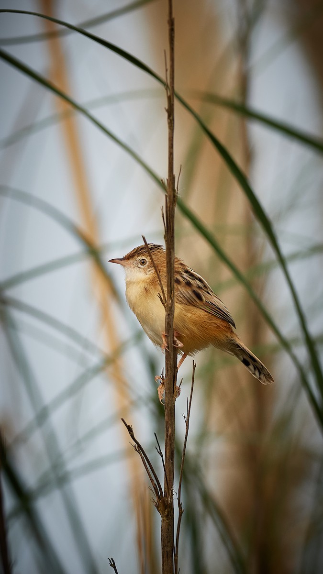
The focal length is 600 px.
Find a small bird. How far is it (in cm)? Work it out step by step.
Pixel: (189, 309)
Edge pixels: (121, 258), (272, 382)
Size in the image = √((272 − 121)² + (382 − 258)²) = 195 px
Actual size ≈ 10.5 cm
Distance = focal length × actual size ÷ size in the image = 600 × 10.5 ÷ 195 = 32.3 cm
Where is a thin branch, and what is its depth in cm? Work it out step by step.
Pixel: (145, 457)
Edge pixels: (123, 418), (163, 495)
Size in the image = √((163 − 123)² + (495 − 418)²) = 87 px
Actual size ≈ 3.7 cm
Distance = focal length × actual size ÷ size in the image = 600 × 3.7 ÷ 87 = 25.5 cm
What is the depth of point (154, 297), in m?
0.33
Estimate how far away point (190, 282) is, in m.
0.32
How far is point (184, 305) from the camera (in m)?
0.33
